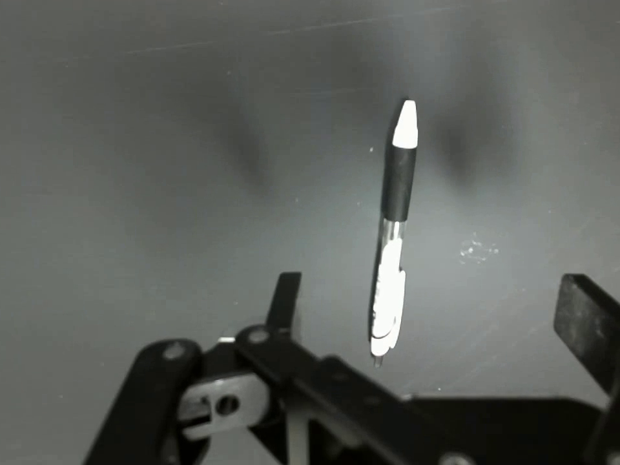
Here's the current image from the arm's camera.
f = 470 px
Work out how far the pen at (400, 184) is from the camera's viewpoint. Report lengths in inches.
About 8 inches.
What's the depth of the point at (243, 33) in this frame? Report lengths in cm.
About 20 centimetres.
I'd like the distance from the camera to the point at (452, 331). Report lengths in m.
About 0.25 metres.
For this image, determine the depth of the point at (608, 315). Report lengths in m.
About 0.12 metres.
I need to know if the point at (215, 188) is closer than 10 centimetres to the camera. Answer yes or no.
No.
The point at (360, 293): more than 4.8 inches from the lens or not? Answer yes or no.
Yes.
